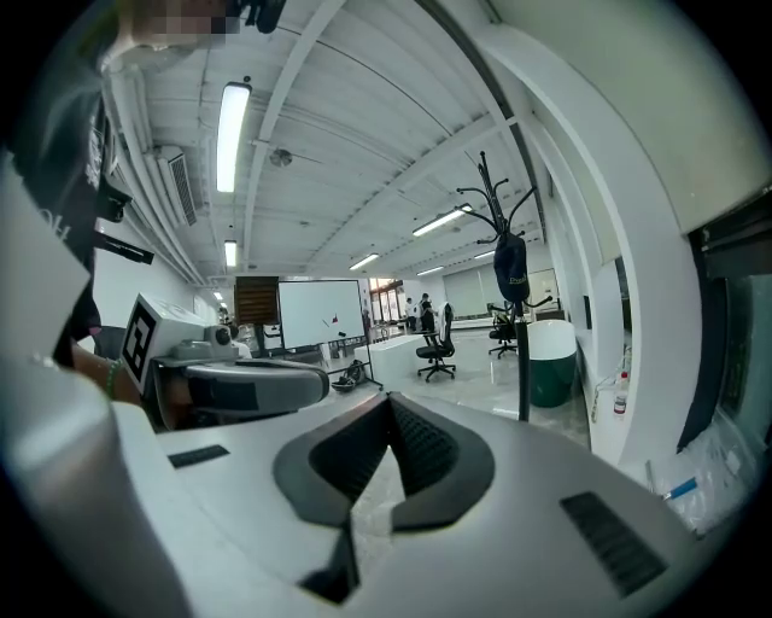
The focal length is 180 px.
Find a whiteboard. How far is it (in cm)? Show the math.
Pixel: (320, 312)
Edge pixels: (281, 316), (360, 306)
Span in the image = √((360 - 281)² + (316 - 306)²) = 80 px
Real span ≈ 117.7 cm
Depth = focal length × real span / span in the image = 180 × 117.7 / 80 = 264.8 cm
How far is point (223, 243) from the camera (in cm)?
273.9
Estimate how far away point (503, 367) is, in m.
2.527
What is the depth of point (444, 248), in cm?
494.0
